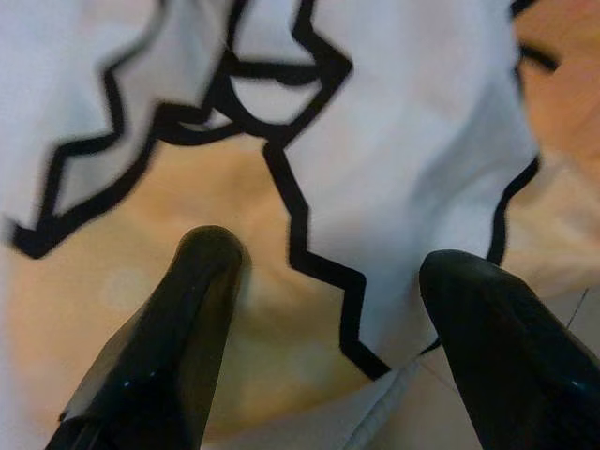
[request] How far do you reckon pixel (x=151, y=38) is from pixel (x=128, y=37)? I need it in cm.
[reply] 0.6
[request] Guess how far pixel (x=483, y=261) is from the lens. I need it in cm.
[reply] 8.6
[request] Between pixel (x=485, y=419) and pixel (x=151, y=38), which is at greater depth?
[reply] pixel (x=151, y=38)
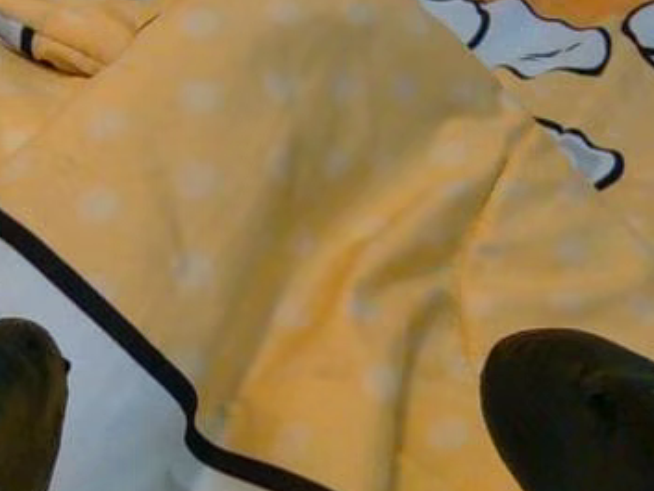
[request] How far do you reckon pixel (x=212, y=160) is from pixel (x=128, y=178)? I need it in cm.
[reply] 2.5
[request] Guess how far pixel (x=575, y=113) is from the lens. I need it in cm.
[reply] 43.7
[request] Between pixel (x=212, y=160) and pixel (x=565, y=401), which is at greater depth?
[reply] pixel (x=212, y=160)
